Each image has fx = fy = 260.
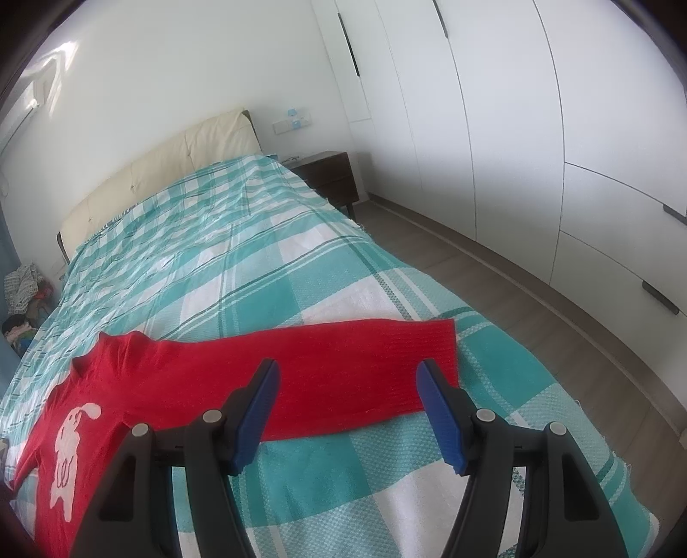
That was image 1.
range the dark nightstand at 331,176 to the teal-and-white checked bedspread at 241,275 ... 126.8 centimeters
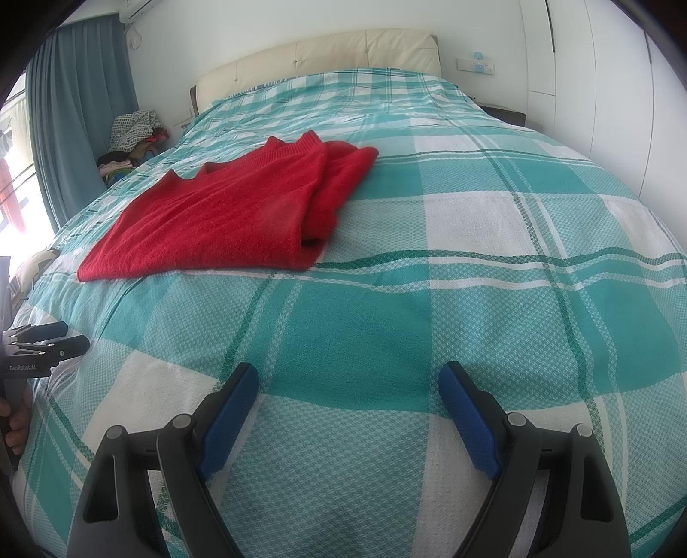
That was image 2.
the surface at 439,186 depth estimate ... 20.7 centimeters
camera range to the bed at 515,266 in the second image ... 13.5 centimeters
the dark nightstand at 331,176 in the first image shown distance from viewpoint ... 143.1 centimeters
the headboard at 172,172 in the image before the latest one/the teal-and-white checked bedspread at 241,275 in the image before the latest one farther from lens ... the headboard
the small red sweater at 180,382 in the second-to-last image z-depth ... 23.1 centimeters
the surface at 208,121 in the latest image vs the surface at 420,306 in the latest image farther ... the surface at 208,121 in the latest image
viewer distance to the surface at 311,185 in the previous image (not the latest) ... 141.3 centimeters
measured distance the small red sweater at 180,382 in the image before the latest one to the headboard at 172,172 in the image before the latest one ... 155.4 centimeters
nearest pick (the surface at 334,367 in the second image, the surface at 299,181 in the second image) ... the surface at 334,367 in the second image
